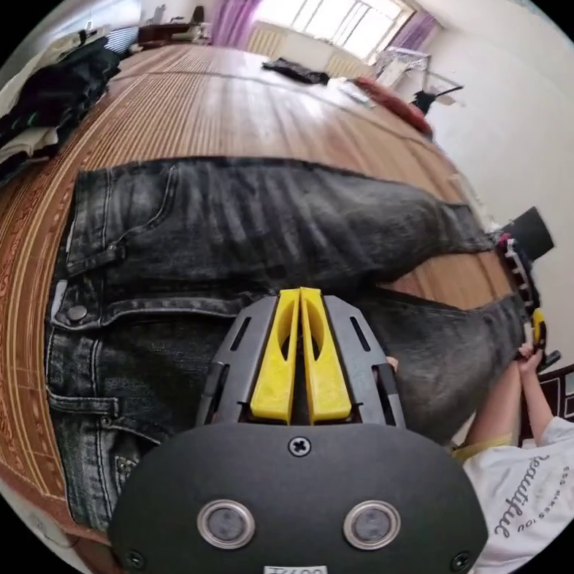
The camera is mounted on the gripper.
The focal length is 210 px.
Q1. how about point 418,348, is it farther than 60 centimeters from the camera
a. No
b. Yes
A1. a

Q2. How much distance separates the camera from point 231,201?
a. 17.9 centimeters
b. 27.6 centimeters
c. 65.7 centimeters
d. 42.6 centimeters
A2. b

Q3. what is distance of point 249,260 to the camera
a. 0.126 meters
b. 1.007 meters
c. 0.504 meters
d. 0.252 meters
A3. d

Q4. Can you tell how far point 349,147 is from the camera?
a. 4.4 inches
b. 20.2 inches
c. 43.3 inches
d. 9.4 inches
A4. b

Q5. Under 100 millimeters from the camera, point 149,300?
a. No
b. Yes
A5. a

